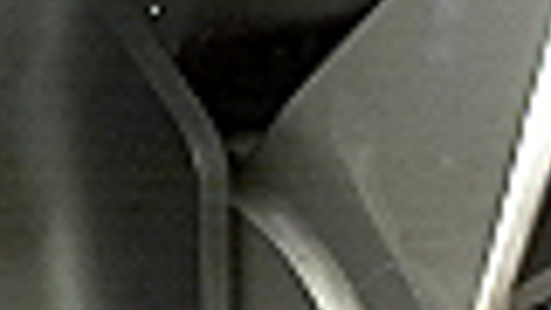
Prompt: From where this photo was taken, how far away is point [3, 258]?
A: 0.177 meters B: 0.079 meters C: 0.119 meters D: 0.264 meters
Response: A

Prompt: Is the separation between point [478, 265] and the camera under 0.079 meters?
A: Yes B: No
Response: B

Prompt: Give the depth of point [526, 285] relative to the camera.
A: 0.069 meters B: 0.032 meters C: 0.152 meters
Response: C

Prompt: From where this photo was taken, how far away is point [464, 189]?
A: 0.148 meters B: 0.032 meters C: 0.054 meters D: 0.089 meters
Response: A

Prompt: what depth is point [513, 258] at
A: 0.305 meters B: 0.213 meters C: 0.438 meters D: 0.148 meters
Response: D

